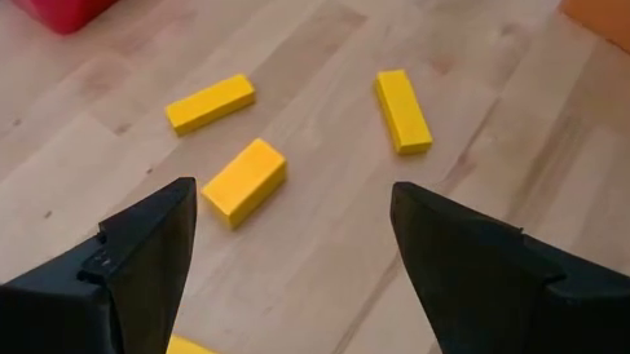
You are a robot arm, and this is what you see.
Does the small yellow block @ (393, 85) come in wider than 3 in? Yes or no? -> No
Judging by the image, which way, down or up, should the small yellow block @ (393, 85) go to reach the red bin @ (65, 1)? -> Up
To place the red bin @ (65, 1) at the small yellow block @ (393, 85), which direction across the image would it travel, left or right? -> Right
